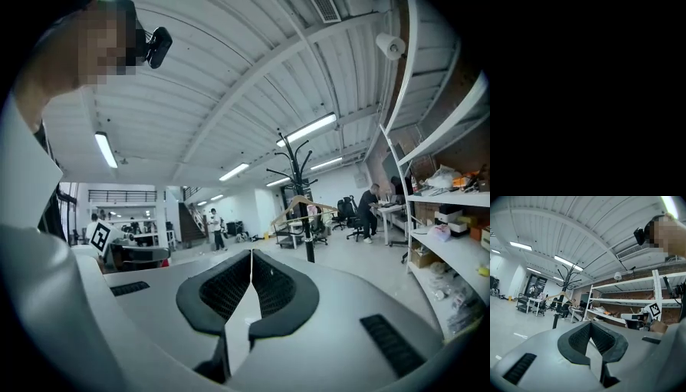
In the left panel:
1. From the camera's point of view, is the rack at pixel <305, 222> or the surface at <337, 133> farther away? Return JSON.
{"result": "surface at <337, 133>"}
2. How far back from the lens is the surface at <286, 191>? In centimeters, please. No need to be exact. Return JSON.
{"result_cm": 513}
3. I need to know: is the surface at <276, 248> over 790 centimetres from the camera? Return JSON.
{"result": false}
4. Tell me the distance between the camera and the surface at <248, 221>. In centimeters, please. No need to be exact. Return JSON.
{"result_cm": 520}
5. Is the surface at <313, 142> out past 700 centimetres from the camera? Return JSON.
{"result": false}
